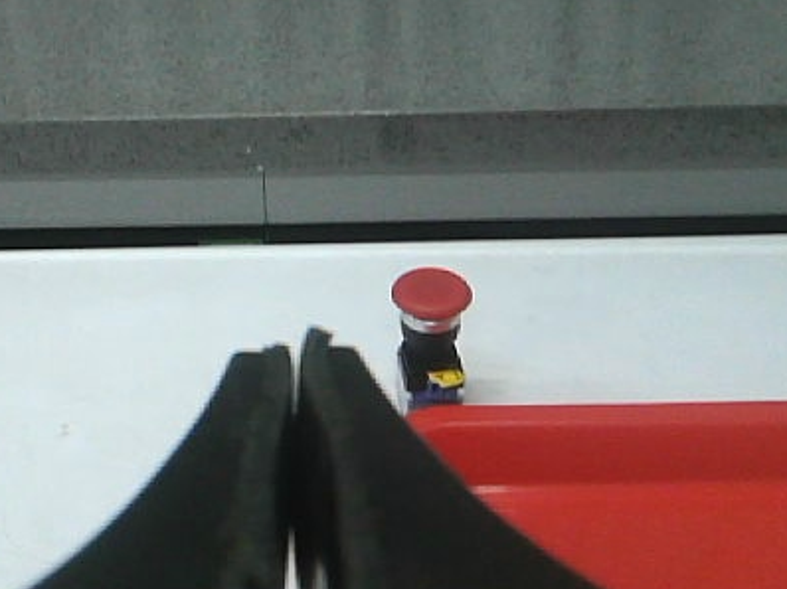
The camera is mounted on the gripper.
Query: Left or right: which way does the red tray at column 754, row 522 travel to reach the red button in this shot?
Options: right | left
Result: left
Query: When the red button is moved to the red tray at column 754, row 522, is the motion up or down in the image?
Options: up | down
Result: down
